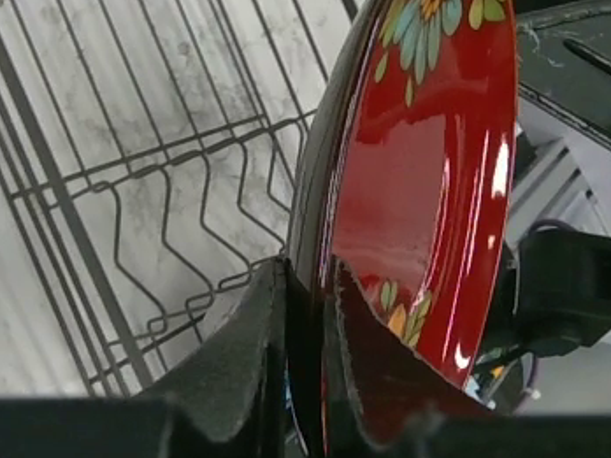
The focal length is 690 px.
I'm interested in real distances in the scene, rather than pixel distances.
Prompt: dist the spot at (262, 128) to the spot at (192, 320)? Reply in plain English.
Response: The spot at (262, 128) and the spot at (192, 320) sit about 6.3in from each other.

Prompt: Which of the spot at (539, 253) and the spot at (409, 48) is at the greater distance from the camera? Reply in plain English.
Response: Depth comparison of the spot at (539, 253) and the spot at (409, 48): the farther is the spot at (539, 253).

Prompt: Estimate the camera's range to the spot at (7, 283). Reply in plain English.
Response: The camera sees the spot at (7, 283) at a depth of 15.2in.

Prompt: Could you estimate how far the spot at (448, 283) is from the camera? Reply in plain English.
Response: From the viewpoint of this photo, the spot at (448, 283) is 9.2in away.

